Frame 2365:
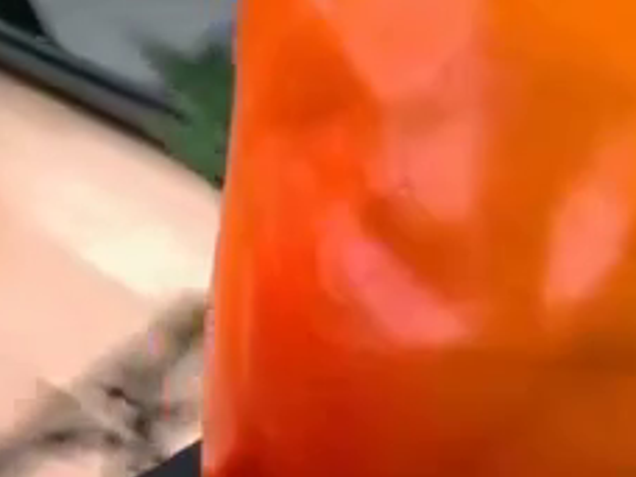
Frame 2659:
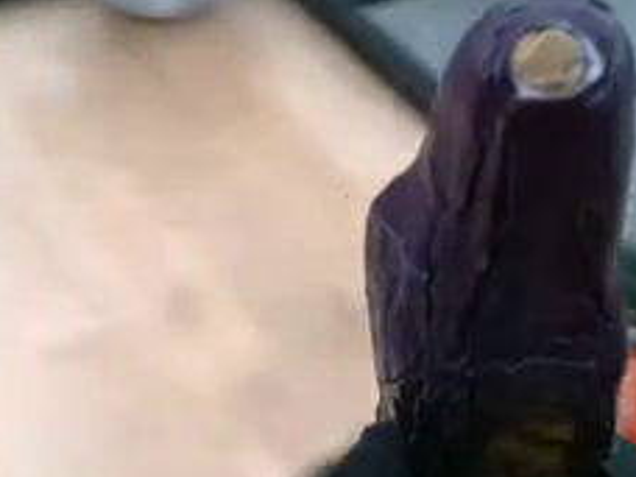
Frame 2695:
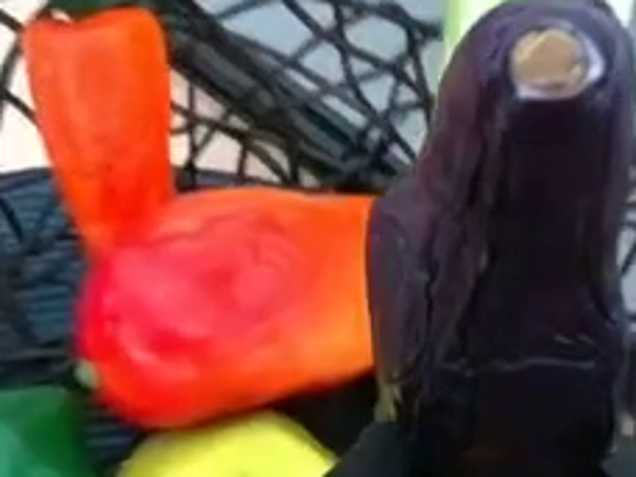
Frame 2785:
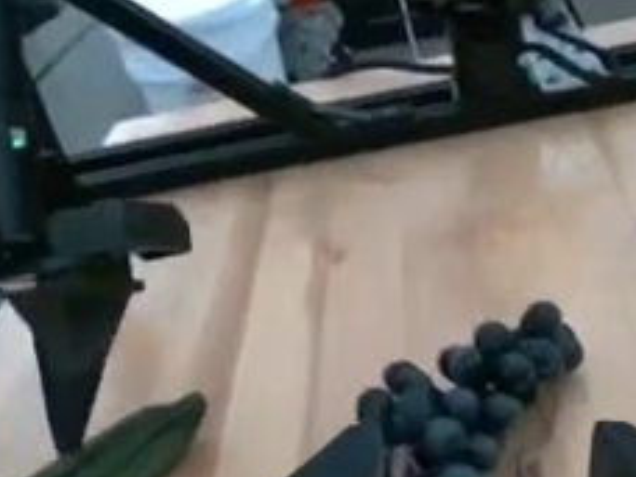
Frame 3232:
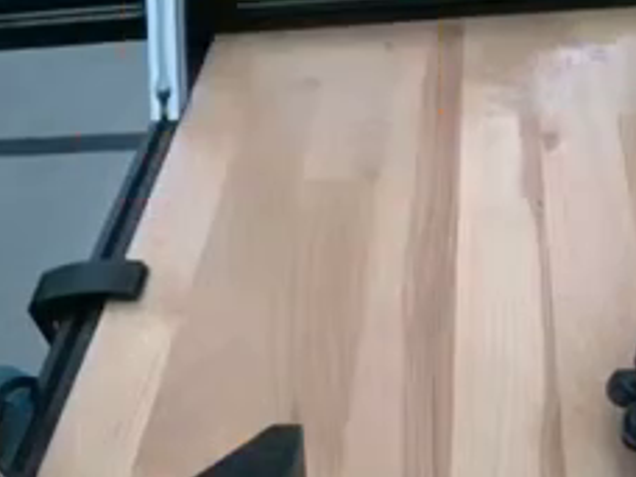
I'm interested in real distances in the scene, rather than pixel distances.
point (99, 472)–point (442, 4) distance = 40.2 cm
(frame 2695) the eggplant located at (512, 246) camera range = 7.9 cm
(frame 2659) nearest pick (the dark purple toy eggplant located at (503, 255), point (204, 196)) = the dark purple toy eggplant located at (503, 255)
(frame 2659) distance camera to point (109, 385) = 41.7 cm
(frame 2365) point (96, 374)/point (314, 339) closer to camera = point (314, 339)
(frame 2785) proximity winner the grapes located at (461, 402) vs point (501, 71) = the grapes located at (461, 402)
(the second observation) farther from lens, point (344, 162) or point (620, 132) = point (344, 162)
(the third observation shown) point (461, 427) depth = 9.1 cm
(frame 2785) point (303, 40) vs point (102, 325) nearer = point (102, 325)
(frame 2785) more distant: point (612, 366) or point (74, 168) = point (74, 168)
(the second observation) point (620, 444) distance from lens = 9.2 cm
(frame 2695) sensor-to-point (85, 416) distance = 23.8 cm
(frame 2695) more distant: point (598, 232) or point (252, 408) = point (252, 408)
